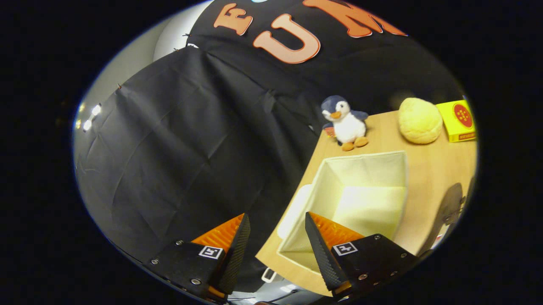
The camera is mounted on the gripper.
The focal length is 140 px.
Is distance camera to the cream fabric storage box at (335, 174) smaller than 0.58 metres?
A) Yes B) No
A
Is distance camera to the plush penguin at (345, 123) smaller than 1 metre?
A) Yes B) No
A
Is distance camera to the surface at (378, 111) smaller than 1 metre?
A) Yes B) No
A
Is distance camera to the surface at (317, 95) smaller than 2 metres?
A) Yes B) No
A
Is distance camera to the surface at (218, 90) smaller than 1 metre?
A) Yes B) No
A
Is distance camera to the surface at (265, 105) smaller than 2 metres?
A) Yes B) No
A
Distance from camera to the surface at (245, 139): does it exceed 0.5 metres?
A) Yes B) No
A
